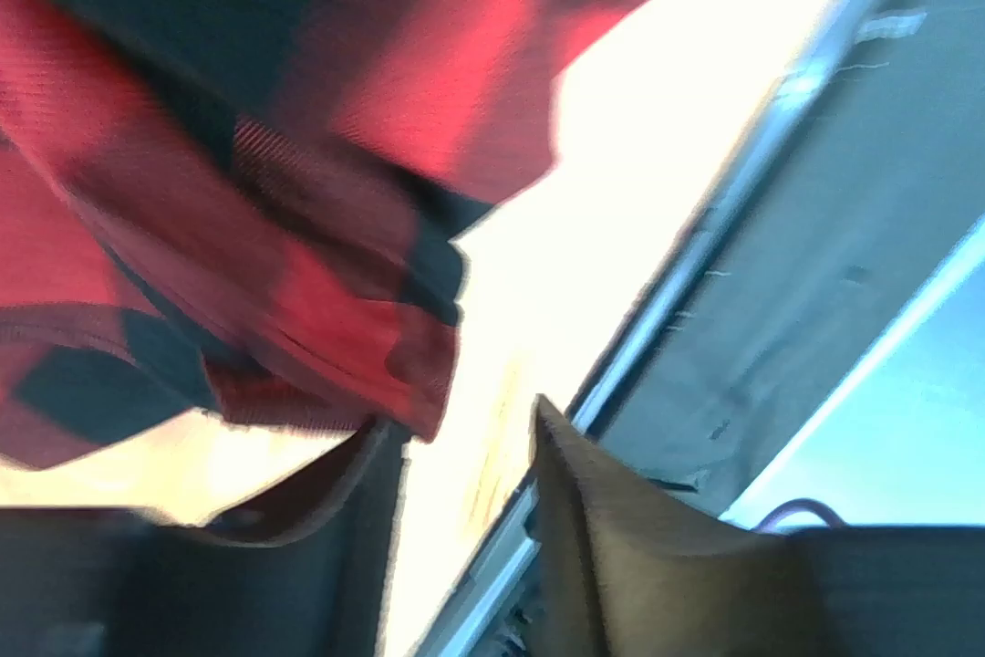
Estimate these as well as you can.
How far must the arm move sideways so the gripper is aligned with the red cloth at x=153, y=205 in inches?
left by 2.6in
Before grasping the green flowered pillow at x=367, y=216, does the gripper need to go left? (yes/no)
not in frame
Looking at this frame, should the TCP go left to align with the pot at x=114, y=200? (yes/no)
can't see any pot
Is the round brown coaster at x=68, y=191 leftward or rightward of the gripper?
not in the image
